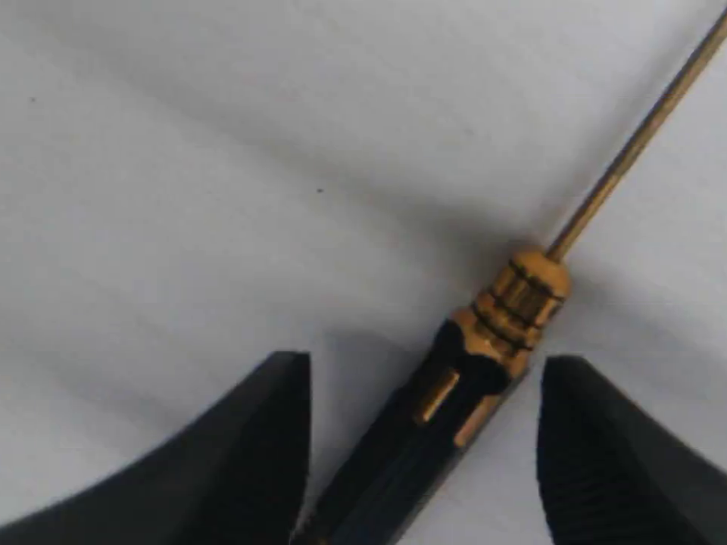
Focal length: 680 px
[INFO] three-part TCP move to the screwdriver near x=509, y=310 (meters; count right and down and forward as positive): (+0.015, -0.014, +0.009)
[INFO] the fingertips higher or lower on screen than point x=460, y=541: higher
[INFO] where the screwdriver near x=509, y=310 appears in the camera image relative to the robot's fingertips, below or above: above
